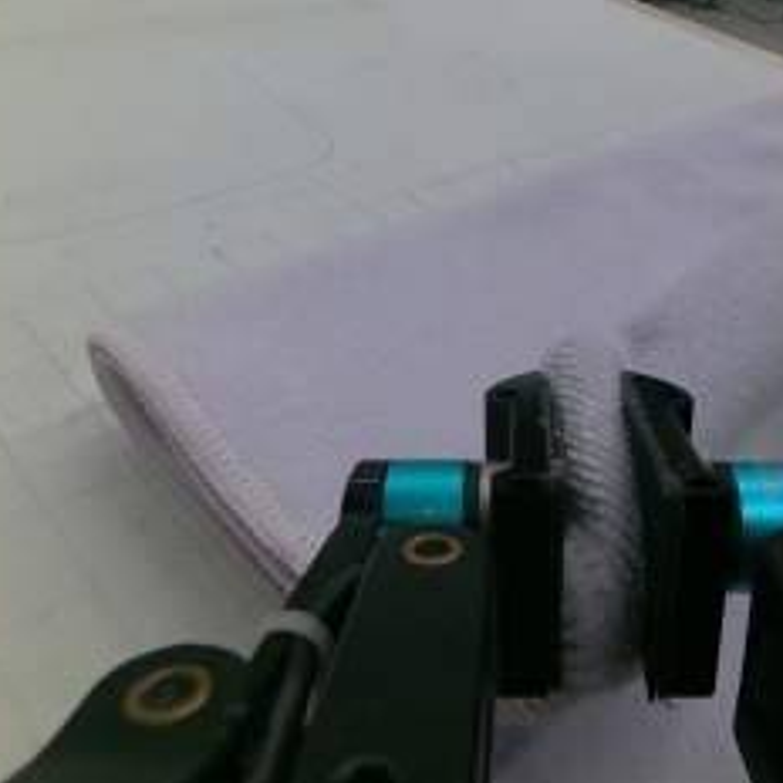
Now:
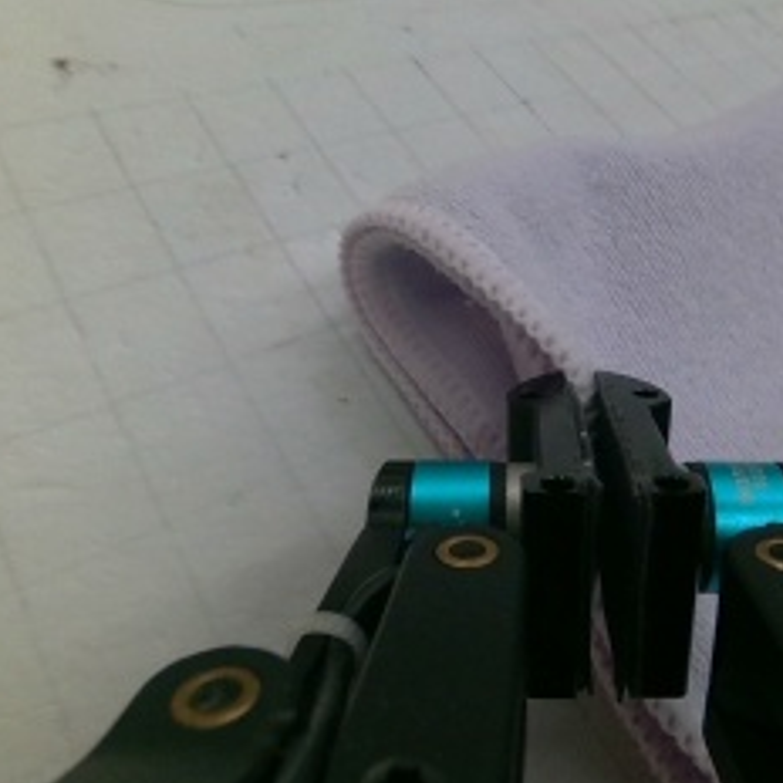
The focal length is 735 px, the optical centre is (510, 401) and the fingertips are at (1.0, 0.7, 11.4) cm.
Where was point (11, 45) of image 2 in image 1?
out of view
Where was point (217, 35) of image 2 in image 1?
[44, 259]
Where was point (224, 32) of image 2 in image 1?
[50, 256]
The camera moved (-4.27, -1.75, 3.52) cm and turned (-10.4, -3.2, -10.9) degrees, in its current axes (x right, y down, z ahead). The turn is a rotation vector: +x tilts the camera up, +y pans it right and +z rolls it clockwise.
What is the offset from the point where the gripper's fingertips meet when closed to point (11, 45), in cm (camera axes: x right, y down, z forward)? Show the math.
Match in image 1: out of view, so can't triangulate
Depth by eye ~ 15.9 cm
Right of the camera = (x - centre x) * depth / focal length = (11 - 510) * 15.9 / 735 = -10.8 cm
Down from the camera = (y - centre y) * depth / focal length = (45 - 401) * 15.9 / 735 = -7.7 cm
From the fingertips = (right, down, depth) - fingertips = (-10.8, -7.7, 15.9) - (1.0, 0.7, 11.4) = (-11.8, -8.4, 4.5) cm
Between the fingers? no
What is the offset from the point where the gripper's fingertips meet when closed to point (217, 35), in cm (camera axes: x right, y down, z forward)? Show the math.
Match in image 1: (44, 259)
Lens distortion: small
Corrected for the turn = (44, 259) rotated by (10.4, 3.2, 10.9) degrees = (121, 35)
Shift in x = 121 - 217 = -96 px
Pixels from centre = 121 - 510 = -389 px
Depth = (focal length * move right - pixels from centre * move ahead) / shift = (735 * (-4.27) - (-389) * 3.52) / (-96) = (-3138.45 - (-1369.28)) / (-96) = -1769.17 / (-96) = 18.4 cm
Right of the camera ~ -7.4 cm
Down from the camera ~ -9.3 cm
From the fingertips = (right, down, depth) - fingertips = (-7.4, -9.3, 18.4) - (1.0, 0.7, 11.4) = (-8.4, -10.0, 7.0) cm
Between the fingers? no
